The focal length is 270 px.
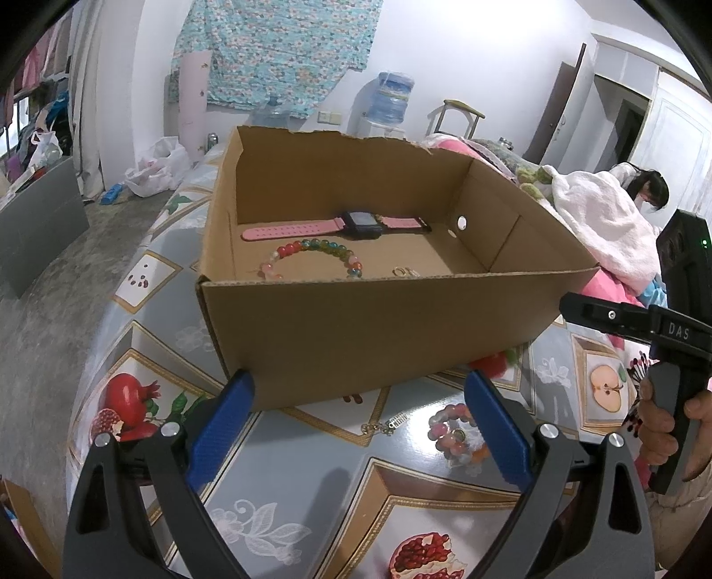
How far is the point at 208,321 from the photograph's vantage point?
81 millimetres

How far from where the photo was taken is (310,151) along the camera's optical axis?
0.236 metres

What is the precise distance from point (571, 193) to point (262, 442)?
0.712 meters

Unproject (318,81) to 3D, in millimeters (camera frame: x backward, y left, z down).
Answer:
(-1373, 246, -1440)

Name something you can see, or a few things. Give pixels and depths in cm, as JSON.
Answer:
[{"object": "patterned tablecloth", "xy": [312, 481], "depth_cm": 13.0}]

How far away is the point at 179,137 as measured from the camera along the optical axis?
1.225 m

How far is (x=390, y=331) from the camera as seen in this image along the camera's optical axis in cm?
11.8

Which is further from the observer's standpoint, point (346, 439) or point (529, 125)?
point (529, 125)

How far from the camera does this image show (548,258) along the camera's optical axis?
227mm

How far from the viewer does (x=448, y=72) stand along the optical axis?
4.591ft

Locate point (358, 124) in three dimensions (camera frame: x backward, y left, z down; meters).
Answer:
(-1.656, -0.016, -1.247)

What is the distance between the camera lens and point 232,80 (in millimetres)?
1200

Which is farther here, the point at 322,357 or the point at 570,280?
the point at 570,280

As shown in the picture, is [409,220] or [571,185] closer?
[409,220]

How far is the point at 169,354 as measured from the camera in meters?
0.158

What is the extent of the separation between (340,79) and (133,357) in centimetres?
196.4

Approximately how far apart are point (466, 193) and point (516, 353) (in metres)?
0.208

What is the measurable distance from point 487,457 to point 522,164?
31.51 inches
